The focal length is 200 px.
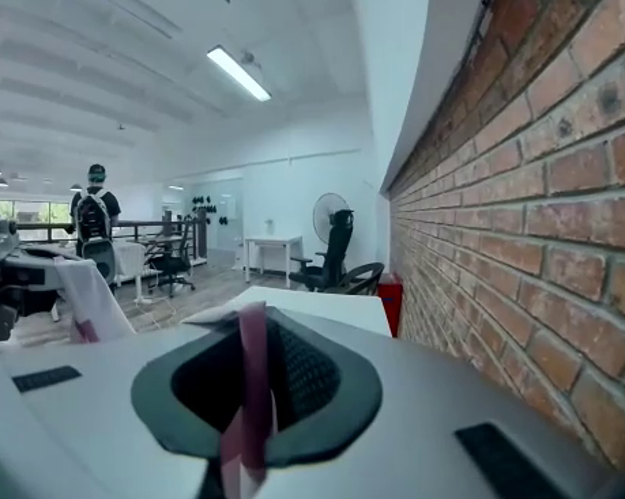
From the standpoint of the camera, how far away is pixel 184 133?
394.9 cm

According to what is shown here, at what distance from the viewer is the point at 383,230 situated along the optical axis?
3.192 meters

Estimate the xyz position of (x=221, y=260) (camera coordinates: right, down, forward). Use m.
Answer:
(-2.286, 0.334, 4.922)

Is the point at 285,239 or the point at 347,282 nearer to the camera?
the point at 347,282

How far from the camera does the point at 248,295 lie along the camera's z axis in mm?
918

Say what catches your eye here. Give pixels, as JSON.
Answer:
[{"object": "backpack", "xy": [94, 225]}]

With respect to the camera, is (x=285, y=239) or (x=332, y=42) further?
(x=285, y=239)

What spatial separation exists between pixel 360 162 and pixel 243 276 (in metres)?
2.880

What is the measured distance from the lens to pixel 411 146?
0.941 metres

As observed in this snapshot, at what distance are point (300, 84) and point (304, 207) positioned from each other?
207.4 centimetres

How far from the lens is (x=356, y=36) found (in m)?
1.613

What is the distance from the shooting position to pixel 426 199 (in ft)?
3.233

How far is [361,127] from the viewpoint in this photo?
302.6 cm

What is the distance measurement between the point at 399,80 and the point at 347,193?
2.800 meters

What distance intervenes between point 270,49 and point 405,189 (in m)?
2.374

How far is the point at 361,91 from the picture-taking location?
288.8 cm

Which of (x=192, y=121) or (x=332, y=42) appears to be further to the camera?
(x=192, y=121)

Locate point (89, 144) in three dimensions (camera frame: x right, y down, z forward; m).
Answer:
(-6.169, -2.714, 3.129)
